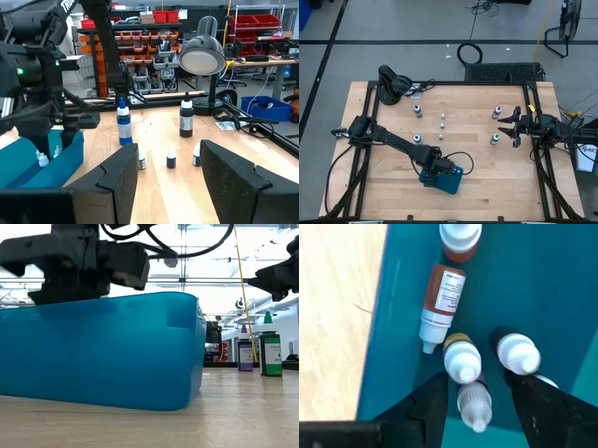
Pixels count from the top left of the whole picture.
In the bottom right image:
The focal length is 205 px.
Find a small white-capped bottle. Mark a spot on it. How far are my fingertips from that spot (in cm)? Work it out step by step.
Where the fingertips would meet: at (477, 374), depth ≈ 11.0 cm
Small white-capped bottle: at (472, 405), depth ≈ 8.7 cm
Ahead = object depth − fingertip depth = 8.7 − 11.0 = -2.3 cm
Right of the fingertips ≈ -0.4 cm
Down from the fingertips ≈ 0.9 cm
Distance = √(ahead² + right² + down²) = √((-2.3)² + (-0.4)² + 0.9²) = 2.5 cm
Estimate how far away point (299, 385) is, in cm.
13.2
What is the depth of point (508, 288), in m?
0.118
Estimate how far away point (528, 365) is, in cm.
8.9
